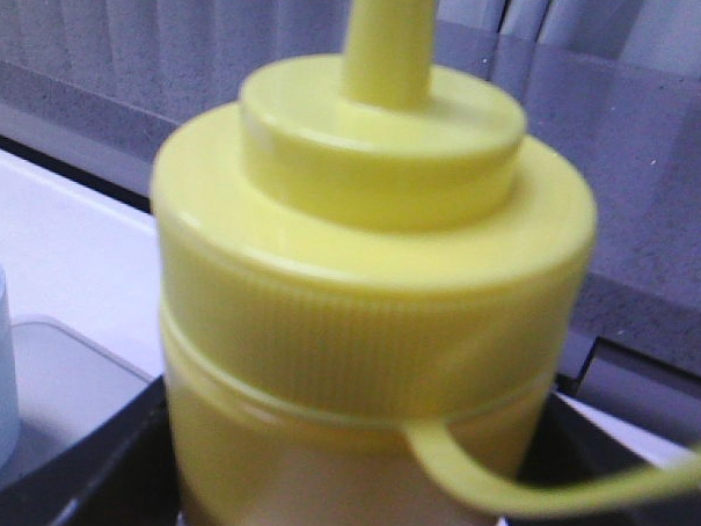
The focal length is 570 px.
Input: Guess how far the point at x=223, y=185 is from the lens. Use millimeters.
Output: Somewhere near 71 millimeters.
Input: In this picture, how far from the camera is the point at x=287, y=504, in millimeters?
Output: Maybe 75 millimeters.
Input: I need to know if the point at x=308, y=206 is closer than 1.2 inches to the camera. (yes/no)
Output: No.
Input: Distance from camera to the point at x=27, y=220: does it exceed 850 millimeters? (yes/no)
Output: No.
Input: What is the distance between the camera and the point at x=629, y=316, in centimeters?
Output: That's 31.7 centimeters.
